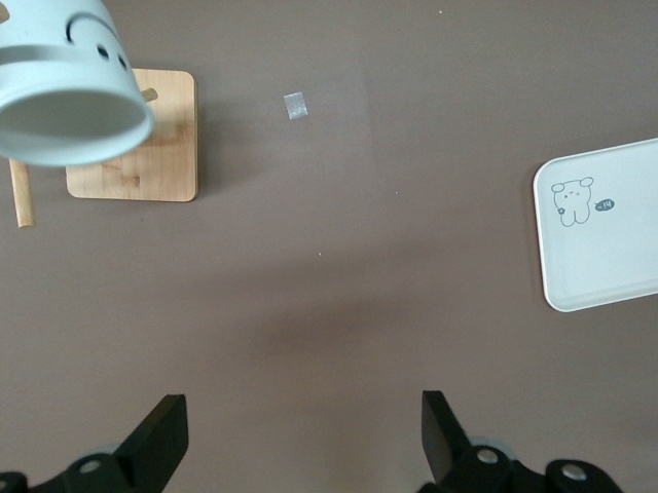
Projected onto the approach axis, the distance from the fingertips to the cup comes to 11 cm.
Relative to the end effector, the cup falls on the left.
